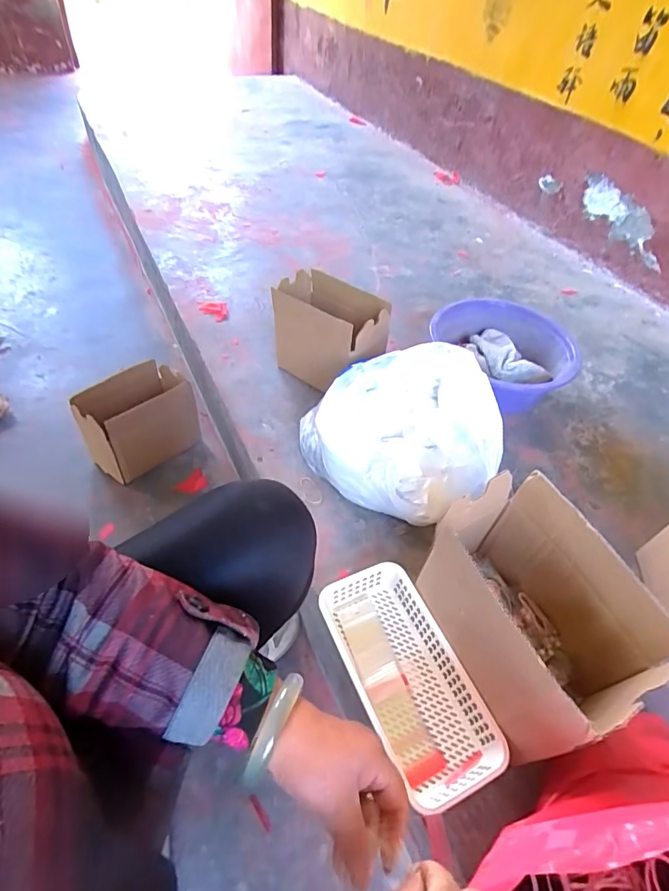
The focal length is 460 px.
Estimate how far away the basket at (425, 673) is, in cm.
58.0
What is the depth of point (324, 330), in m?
0.830
